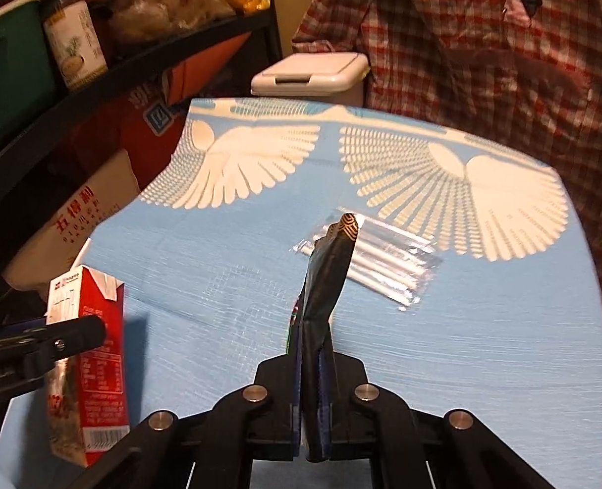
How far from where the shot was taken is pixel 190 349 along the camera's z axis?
0.19 metres

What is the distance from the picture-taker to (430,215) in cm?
25.2

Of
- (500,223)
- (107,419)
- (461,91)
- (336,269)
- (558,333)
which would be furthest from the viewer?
(461,91)

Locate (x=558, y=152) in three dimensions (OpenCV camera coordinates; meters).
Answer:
(0.465, -0.177, 0.388)

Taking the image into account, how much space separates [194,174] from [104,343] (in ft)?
0.77

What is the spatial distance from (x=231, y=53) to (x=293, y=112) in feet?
1.23

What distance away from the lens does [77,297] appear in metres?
0.14

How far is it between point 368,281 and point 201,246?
13.9cm

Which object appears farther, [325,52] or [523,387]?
[325,52]

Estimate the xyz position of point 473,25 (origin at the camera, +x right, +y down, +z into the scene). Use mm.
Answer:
(320, -424, 396)

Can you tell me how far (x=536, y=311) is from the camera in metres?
0.17

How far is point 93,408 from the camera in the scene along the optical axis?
122mm

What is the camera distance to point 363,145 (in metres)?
0.32

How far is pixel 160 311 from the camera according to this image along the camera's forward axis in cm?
21.1

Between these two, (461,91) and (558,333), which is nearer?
(558,333)

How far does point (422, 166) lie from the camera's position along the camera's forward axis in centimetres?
29.0

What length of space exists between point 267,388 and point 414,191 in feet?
0.81

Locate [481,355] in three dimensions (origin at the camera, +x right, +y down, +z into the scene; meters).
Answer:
(0.115, 0.069, 0.160)

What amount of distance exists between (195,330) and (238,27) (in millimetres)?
573

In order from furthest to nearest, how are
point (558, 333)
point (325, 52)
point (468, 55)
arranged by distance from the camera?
point (325, 52), point (468, 55), point (558, 333)

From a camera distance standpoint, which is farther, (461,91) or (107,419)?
(461,91)

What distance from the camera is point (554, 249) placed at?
8.03 inches

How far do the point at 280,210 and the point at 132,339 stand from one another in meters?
0.17
